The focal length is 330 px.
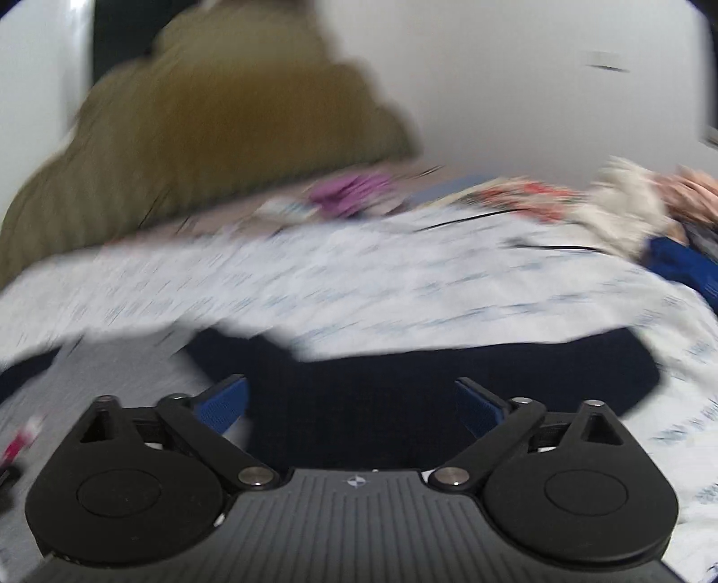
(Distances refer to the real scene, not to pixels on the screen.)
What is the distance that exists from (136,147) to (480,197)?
39.92 inches

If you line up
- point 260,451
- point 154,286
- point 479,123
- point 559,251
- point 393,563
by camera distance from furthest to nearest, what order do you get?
1. point 479,123
2. point 154,286
3. point 559,251
4. point 260,451
5. point 393,563

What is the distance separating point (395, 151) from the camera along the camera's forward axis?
1.672 metres

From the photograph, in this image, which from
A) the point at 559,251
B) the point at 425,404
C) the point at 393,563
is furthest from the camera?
the point at 559,251

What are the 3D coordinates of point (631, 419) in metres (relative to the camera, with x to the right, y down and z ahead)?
(0.205, 0.087, 0.174)

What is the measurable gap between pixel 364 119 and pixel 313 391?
153.0cm

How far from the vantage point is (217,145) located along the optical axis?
3.177ft

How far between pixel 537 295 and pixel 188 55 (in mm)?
1163

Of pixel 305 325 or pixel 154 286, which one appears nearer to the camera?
pixel 305 325

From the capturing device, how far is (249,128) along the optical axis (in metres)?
1.036

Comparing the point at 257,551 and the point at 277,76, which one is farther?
the point at 277,76

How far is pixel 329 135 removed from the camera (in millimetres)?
1323

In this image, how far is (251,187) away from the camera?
1.126 meters

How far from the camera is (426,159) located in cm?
178.9

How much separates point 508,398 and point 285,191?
1066 millimetres

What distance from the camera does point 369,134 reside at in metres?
1.498

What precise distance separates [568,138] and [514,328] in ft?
4.996

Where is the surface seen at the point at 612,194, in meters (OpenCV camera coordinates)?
(0.451, -0.189, 0.438)

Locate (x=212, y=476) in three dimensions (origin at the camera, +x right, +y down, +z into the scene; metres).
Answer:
(-0.028, 0.034, 0.054)

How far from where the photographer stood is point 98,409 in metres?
0.068

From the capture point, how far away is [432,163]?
1776 millimetres

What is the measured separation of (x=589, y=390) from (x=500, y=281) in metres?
0.167
